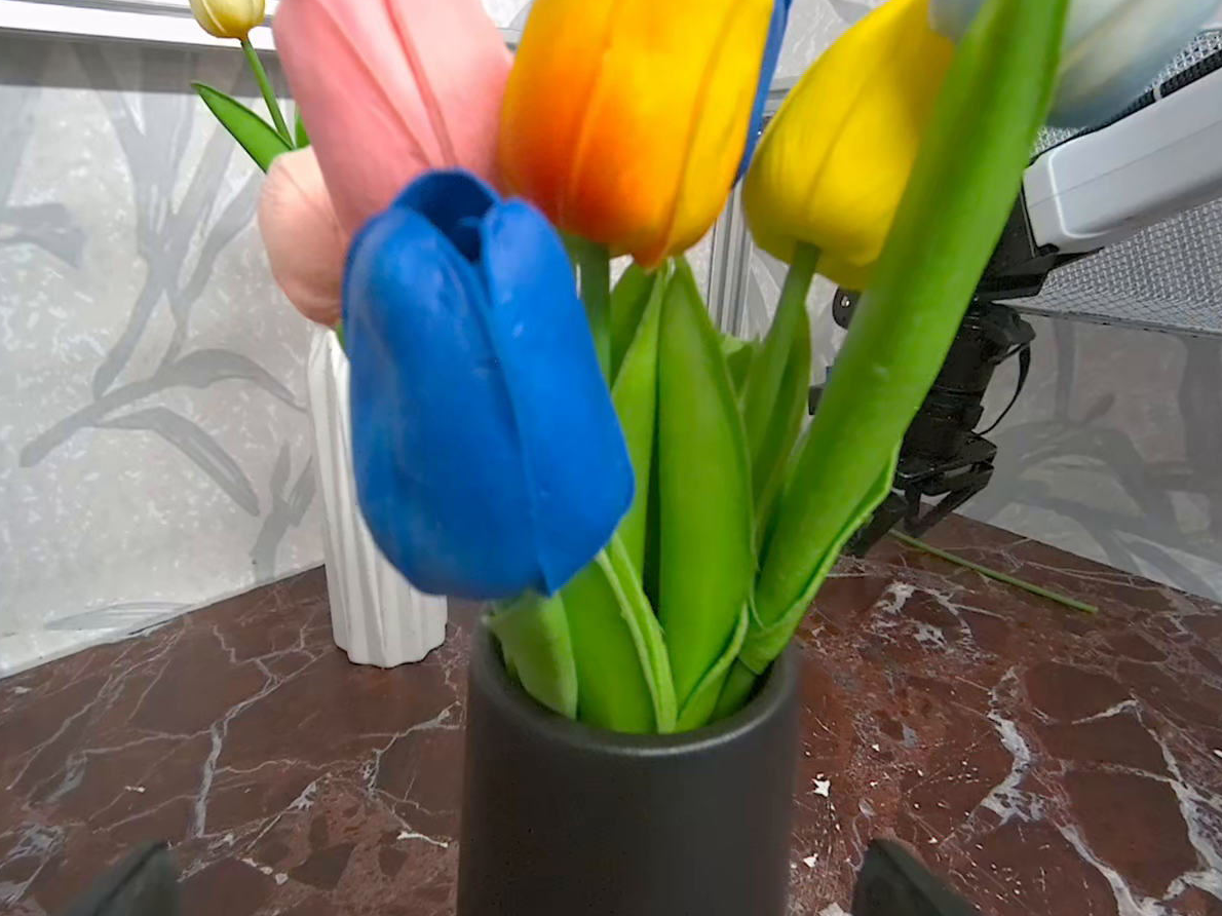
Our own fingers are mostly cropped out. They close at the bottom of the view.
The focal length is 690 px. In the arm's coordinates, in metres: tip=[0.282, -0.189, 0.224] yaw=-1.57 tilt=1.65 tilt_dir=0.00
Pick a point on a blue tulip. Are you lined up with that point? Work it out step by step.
Blue tulip: at (495, 482)
Where the gripper would land, going straight down: (510, 885)
Gap right in the picture ≈ 0.000 m
Gap up in the picture ≈ -0.003 m
Picture right, in the arm's axes = (cos(yaw), sin(yaw)) = (cos(-1.57), sin(-1.57)) = (0.001, -1.000)
Picture up, in the arm's axes = (-sin(yaw), cos(yaw)) = (1.000, 0.001)
Move = gap right · picture right + gap up · picture up = 0.000 · (0.001, -1.000) + (-0.003) · (1.000, 0.001) = (-0.003, 0.000) m
Goal = tip + move = (0.282, -0.189) + (-0.003, 0.000) = (0.279, -0.189) m
Length of the move = √((-0.003)² + 0.000²) = 0.003 m
Lined up (within 0.02 m)? 0.003 < 0.02, so yes
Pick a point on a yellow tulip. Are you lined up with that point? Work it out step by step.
Yellow tulip: at (844, 136)
Where the gripper would land, going straight down: (510, 885)
Gap right in the picture ≈ 0.058 m
Gap up in the picture ≈ 0.059 m
Picture right, in the arm's axes = (cos(yaw), sin(yaw)) = (cos(-1.57), sin(-1.57)) = (0.001, -1.000)
Picture up, in the arm's axes = (-sin(yaw), cos(yaw)) = (1.000, 0.001)
Move = gap right · picture right + gap up · picture up = 0.058 · (0.001, -1.000) + 0.059 · (1.000, 0.001) = (0.059, -0.058) m
Goal = tip + move = (0.282, -0.189) + (0.059, -0.058) = (0.341, -0.247) m
Length of the move = √(0.059² + (-0.058)²) = 0.083 m
Lined up (within 0.02 m)? 0.083 ≥ 0.02, so no
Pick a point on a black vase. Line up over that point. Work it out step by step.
Black vase: at (625, 837)
Where the gripper would land, going straight down: (510, 885)
Gap right in the picture ≈ 0.021 m
Gap up in the picture ≈ 0.027 m
Picture right, in the arm's axes = (cos(yaw), sin(yaw)) = (cos(-1.57), sin(-1.57)) = (0.001, -1.000)
Picture up, in the arm's axes = (-sin(yaw), cos(yaw)) = (1.000, 0.001)
Move = gap right · picture right + gap up · picture up = 0.021 · (0.001, -1.000) + 0.027 · (1.000, 0.001) = (0.027, -0.021) m
Goal = tip + move = (0.282, -0.189) + (0.027, -0.021) = (0.309, -0.210) m
Length of the move = √(0.027² + (-0.021)²) = 0.034 m
Lined up before moving (within 0.02 m)? 0.034 ≥ 0.02, so no
